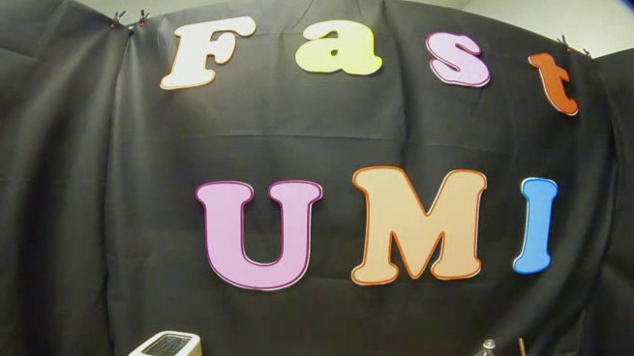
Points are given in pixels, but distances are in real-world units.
As the crow flies, pixel [384, 144] to pixel [272, 291] is 18.2 in.
Comparing how far pixel [8, 244] and pixel [148, 182] are from the camera, the farther is pixel [148, 182].
Between pixel [335, 26] and pixel [64, 176], the one closer to the camera is pixel [64, 176].
The estimated depth of pixel [384, 144] from the camera is 27.7 in.
The depth of pixel [319, 280] is 25.7 in.
Seen from the camera, pixel [272, 291] lies at a depth of 25.4 in.
Taking depth into account, pixel [335, 26] and pixel [148, 182] are 27.3 in apart.
